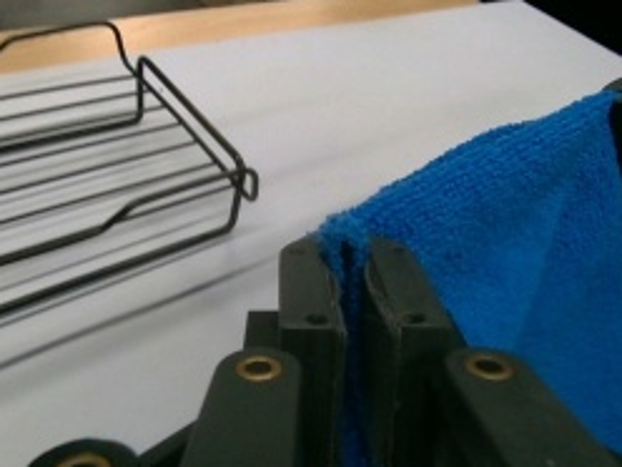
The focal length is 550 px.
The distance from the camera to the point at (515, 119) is four hundred thirty-five millimetres.
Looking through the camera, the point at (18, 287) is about two hundred thirty-two millimetres away.
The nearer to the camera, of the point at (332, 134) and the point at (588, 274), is the point at (588, 274).
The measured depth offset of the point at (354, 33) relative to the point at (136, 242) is two hundred thirty-three millimetres.
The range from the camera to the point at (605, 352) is one hundred seventy-five millimetres.
